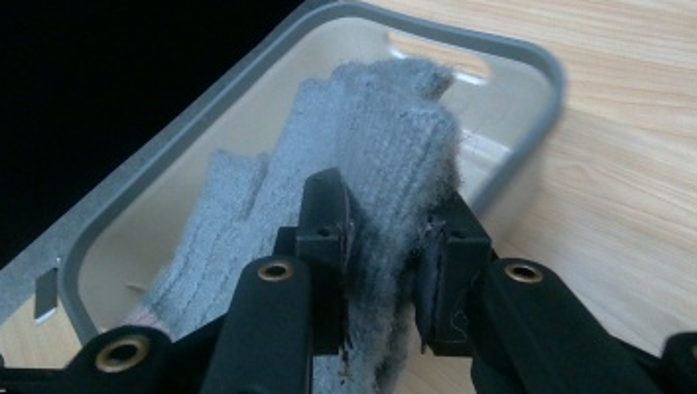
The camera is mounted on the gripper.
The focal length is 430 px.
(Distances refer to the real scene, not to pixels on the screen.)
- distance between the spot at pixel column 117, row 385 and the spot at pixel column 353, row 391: 2.2 inches
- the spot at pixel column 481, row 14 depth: 15.0 inches
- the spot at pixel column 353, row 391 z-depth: 3.8 inches
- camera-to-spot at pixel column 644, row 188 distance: 10.0 inches
